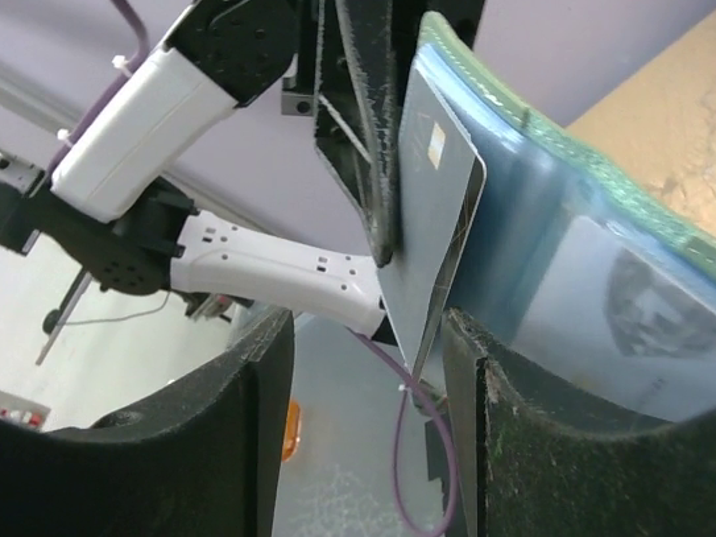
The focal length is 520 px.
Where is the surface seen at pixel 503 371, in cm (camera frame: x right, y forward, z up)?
(2.6, 9.2, -1.8)

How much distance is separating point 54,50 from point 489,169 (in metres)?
0.703

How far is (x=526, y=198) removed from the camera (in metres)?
0.116

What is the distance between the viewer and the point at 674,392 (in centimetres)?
9.2

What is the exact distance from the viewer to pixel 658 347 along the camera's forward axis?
3.70 inches

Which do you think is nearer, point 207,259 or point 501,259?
point 501,259

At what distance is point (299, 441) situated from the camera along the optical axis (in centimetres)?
79.7

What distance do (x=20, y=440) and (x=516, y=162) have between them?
0.105m

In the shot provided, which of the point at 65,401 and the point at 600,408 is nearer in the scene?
the point at 600,408

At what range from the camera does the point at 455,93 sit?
0.432 ft

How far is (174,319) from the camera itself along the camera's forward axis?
2.960 meters

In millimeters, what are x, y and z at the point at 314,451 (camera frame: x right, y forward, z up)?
(-62, 747, -263)

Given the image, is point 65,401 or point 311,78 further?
point 65,401

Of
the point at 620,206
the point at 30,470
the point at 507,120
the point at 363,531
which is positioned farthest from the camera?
the point at 363,531

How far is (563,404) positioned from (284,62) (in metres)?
0.270

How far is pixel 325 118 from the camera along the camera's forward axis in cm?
21.2

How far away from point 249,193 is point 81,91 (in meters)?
0.259

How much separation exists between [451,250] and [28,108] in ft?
2.395

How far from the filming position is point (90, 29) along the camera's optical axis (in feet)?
2.026

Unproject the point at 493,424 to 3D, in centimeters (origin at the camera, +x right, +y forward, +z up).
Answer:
(2.2, 8.4, -2.5)

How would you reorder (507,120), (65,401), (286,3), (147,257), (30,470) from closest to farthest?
(30,470)
(507,120)
(286,3)
(147,257)
(65,401)

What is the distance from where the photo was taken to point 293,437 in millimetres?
794

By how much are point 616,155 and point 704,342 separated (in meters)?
0.536
